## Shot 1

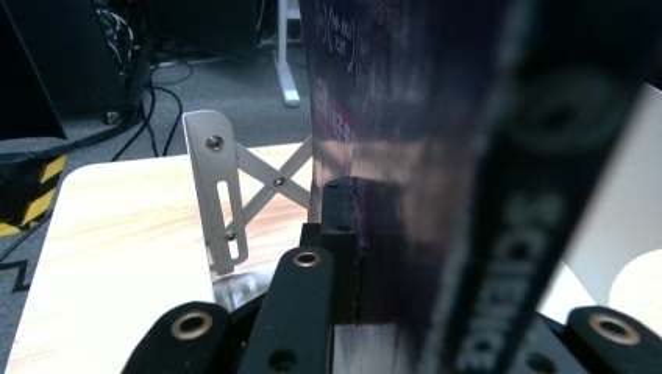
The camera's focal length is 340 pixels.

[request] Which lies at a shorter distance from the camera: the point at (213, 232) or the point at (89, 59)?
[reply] The point at (213, 232)
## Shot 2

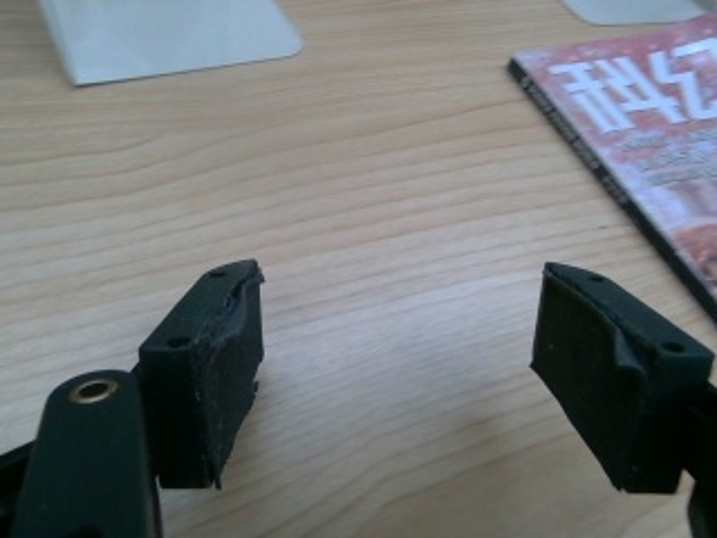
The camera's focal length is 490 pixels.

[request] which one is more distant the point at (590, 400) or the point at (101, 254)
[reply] The point at (101, 254)
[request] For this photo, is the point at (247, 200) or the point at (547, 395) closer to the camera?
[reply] The point at (547, 395)
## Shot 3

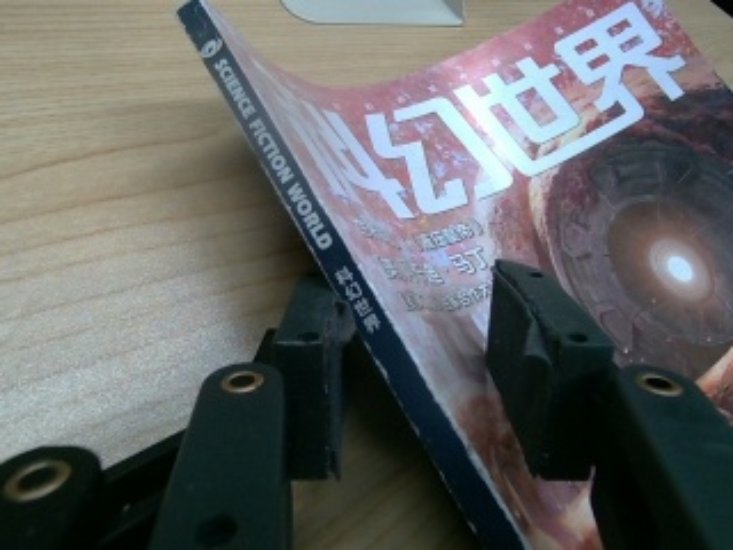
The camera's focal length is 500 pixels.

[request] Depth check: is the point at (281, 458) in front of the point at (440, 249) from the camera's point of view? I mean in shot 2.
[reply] Yes
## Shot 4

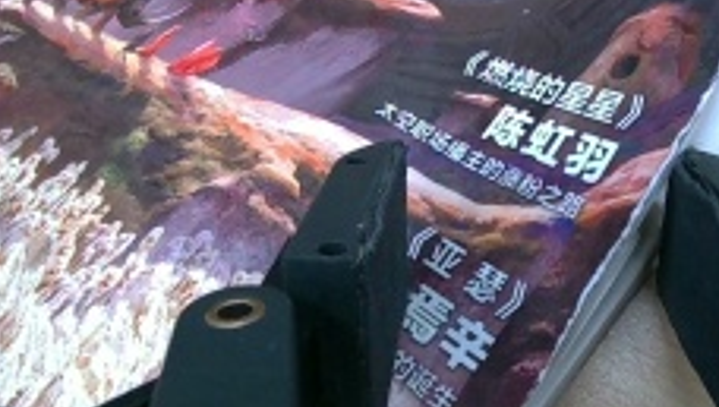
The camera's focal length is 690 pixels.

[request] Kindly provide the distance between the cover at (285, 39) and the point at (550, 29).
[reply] 5.4 centimeters
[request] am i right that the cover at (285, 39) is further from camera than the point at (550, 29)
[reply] Yes
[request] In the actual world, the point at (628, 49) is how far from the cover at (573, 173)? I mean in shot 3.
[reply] 5.9 centimeters
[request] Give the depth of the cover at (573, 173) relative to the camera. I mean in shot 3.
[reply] 16.0 centimeters
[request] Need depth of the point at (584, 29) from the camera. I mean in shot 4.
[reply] 11.0 centimeters
